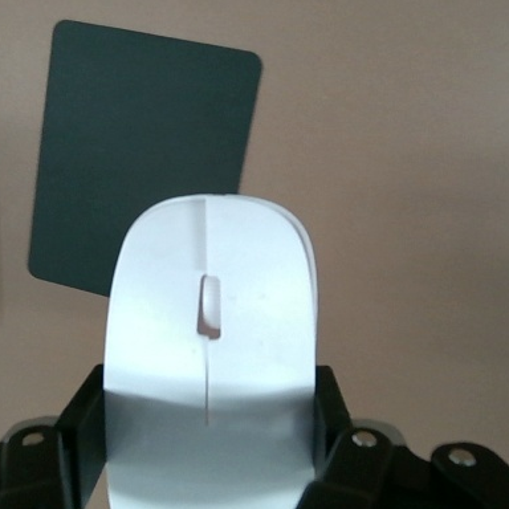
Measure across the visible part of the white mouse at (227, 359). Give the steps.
Real size ≈ 5.7 cm
Edge pixels: (105, 359), (314, 359)
Apparent size = 314 - 105 = 209 px
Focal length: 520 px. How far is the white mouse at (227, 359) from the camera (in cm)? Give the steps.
Depth = focal length * real size / apparent size = 520 * 5.7 / 209 = 14.2 cm
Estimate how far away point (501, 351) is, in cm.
37.4
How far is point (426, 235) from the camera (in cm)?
36.8
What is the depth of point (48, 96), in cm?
39.7
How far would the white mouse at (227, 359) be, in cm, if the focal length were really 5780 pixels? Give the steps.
Depth = focal length * real size / apparent size = 5780 * 5.7 / 209 = 157.6 cm
